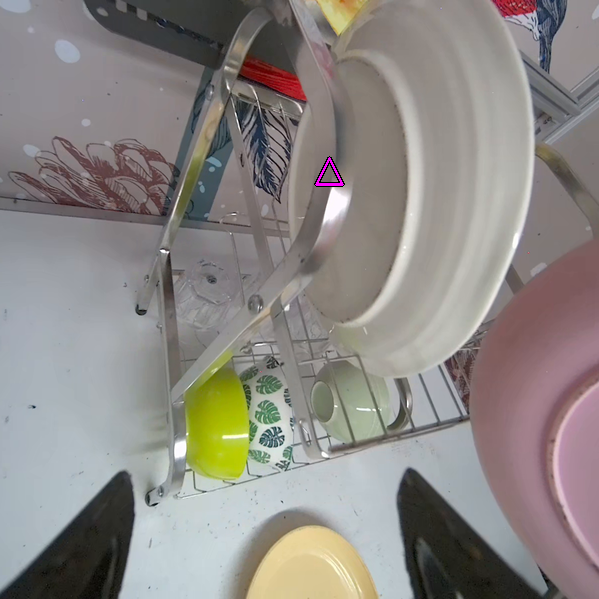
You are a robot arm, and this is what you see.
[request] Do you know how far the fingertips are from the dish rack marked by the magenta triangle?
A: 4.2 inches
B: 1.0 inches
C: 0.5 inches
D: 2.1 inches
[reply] A
